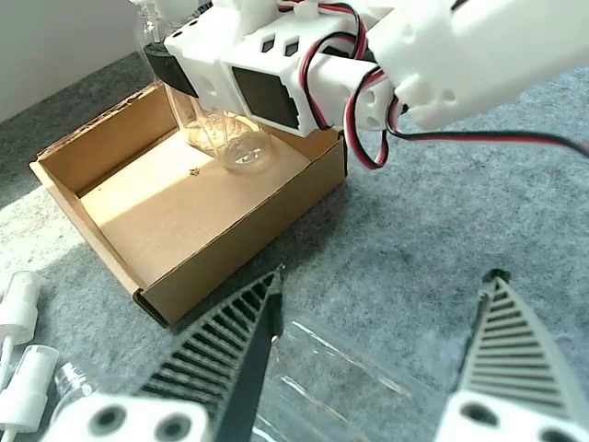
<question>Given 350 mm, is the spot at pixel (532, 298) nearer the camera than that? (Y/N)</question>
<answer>Y</answer>
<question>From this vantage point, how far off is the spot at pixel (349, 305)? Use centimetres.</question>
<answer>22.8 cm.</answer>
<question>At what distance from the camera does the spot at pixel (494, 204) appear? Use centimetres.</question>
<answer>About 25.1 cm.</answer>
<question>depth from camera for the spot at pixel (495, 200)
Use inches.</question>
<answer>Approximately 10.0 in.</answer>
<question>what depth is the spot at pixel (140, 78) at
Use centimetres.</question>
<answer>The camera is 40.0 cm from the spot at pixel (140, 78).</answer>
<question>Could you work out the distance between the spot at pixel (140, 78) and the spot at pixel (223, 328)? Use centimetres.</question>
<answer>Estimated: 36.0 cm.</answer>
